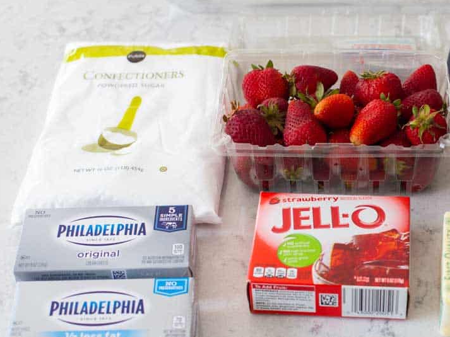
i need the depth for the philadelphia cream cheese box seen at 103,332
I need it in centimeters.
~84.2 centimetres
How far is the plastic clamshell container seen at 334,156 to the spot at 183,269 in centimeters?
~14.1 centimetres
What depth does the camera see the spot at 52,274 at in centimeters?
~87.9 centimetres
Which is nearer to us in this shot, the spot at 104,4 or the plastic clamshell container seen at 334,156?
The plastic clamshell container seen at 334,156
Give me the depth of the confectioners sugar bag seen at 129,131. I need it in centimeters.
~99.3 centimetres
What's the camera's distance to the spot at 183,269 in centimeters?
~87.9 centimetres
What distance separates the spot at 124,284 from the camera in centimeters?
~86.7 centimetres
